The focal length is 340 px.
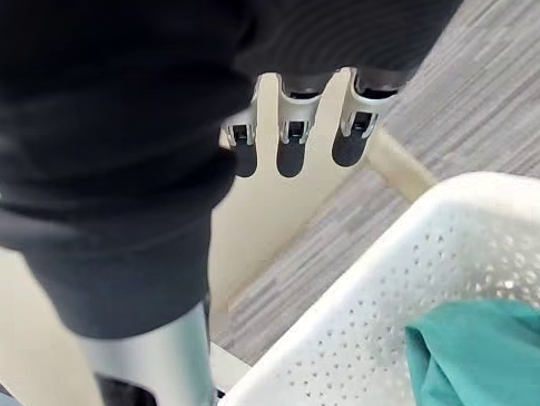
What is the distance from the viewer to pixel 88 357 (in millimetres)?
70

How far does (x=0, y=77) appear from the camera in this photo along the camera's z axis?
0.042 metres

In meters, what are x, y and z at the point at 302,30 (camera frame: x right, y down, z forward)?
(0.006, -0.034, 0.068)

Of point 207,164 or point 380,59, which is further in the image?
point 380,59

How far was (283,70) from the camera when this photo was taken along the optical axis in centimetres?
7.3

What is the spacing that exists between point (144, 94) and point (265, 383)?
21.4cm

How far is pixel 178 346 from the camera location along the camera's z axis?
70 millimetres

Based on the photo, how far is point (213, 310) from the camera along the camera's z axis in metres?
0.298

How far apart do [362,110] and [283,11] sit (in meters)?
0.080

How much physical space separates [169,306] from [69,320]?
2.0cm

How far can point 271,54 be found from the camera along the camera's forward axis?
0.068 metres

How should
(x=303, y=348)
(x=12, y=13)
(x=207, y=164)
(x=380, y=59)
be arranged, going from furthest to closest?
(x=303, y=348) > (x=380, y=59) > (x=207, y=164) > (x=12, y=13)

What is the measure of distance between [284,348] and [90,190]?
190 millimetres

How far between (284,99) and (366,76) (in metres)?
0.062

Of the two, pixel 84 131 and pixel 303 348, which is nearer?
pixel 84 131

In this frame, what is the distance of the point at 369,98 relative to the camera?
123 millimetres

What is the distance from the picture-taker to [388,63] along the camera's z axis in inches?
3.46

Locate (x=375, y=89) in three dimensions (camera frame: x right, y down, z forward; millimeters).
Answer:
(33, -35, 107)

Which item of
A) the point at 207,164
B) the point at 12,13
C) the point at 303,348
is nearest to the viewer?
the point at 12,13

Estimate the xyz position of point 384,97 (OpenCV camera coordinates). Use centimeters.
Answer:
(4.1, -3.8, 12.3)

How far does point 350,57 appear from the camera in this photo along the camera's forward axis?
8.0 cm

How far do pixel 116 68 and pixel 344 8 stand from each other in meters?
0.046

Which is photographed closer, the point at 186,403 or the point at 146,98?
the point at 146,98
